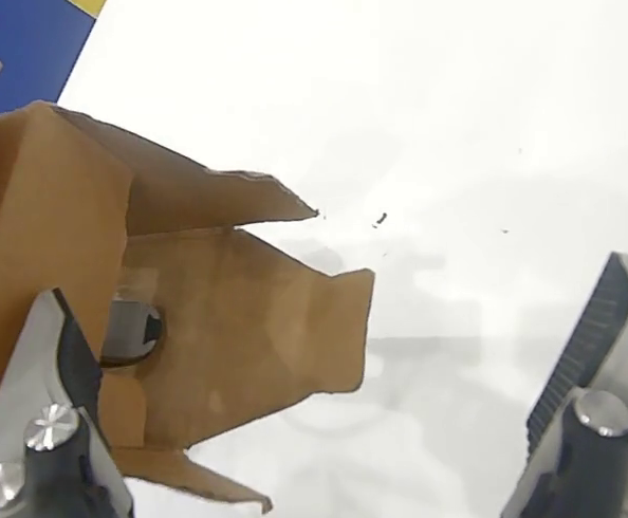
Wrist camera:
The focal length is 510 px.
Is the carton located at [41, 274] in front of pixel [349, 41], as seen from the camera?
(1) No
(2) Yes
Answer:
(2)
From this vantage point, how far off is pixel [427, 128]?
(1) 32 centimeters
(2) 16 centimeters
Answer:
(1)
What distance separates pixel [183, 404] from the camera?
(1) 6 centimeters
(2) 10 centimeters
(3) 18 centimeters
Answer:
(3)
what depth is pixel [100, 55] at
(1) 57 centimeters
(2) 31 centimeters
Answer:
(1)
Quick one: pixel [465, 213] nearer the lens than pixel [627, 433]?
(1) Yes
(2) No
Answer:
(2)
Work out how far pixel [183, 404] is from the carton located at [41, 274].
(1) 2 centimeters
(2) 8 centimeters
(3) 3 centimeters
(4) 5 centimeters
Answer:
(2)
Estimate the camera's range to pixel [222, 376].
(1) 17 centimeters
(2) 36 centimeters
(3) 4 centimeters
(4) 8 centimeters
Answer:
(1)
